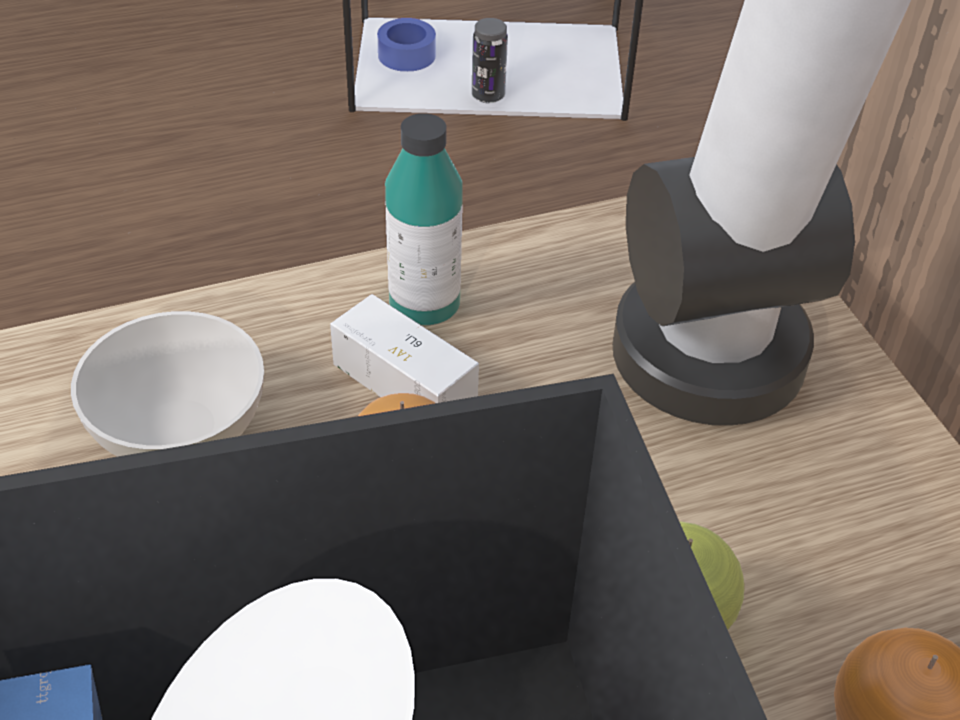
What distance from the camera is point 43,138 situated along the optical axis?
2268 millimetres

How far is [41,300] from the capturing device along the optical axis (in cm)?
197.9

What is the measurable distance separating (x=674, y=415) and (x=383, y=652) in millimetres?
401

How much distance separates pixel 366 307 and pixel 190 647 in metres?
0.300

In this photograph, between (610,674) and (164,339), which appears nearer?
(610,674)

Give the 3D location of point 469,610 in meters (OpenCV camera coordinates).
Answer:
(-0.006, 0.136, 0.696)

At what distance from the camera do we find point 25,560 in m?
0.576

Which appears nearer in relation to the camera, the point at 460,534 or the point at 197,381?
the point at 460,534

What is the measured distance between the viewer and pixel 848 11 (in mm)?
626

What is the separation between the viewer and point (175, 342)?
0.869 metres

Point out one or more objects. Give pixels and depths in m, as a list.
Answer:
- box (399,355): 0.850 m

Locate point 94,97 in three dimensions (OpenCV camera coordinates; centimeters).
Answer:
(-71.2, -48.5, 235.9)

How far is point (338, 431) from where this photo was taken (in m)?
0.568

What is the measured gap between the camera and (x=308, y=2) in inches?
102.78

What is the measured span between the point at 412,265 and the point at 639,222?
161mm

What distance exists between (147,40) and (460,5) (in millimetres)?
630

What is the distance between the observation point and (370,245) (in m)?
2.090

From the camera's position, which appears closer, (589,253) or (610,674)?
(610,674)
